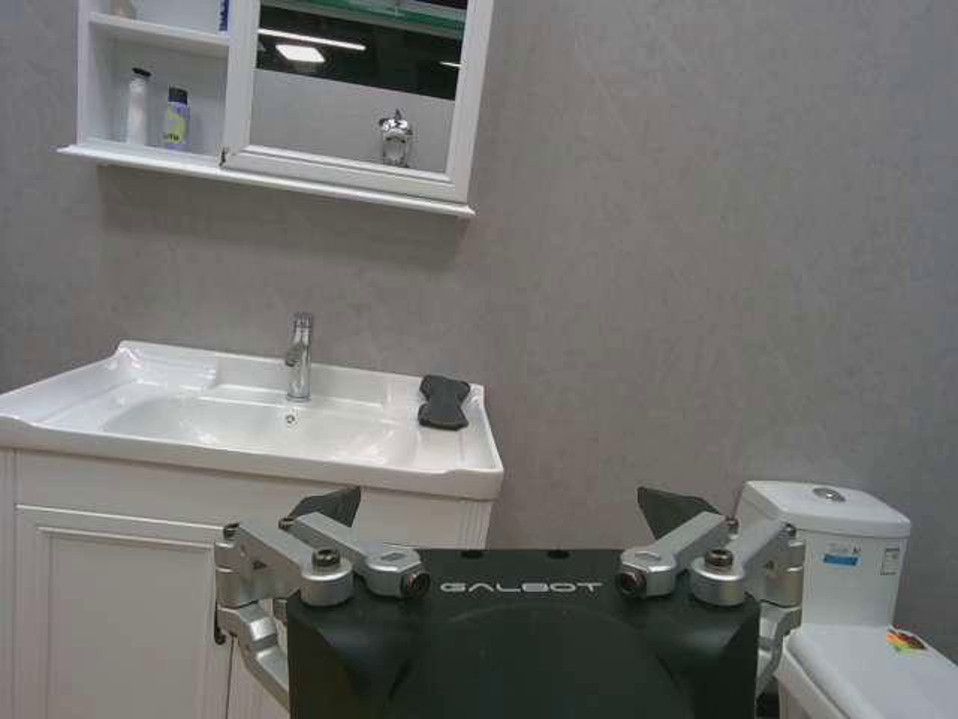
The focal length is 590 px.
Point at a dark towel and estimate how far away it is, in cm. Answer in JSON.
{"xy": [443, 402], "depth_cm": 123.5}
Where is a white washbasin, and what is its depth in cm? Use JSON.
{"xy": [90, 393], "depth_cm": 108.3}
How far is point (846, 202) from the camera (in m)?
1.33
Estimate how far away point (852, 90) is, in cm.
128.7
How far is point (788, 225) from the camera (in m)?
1.33
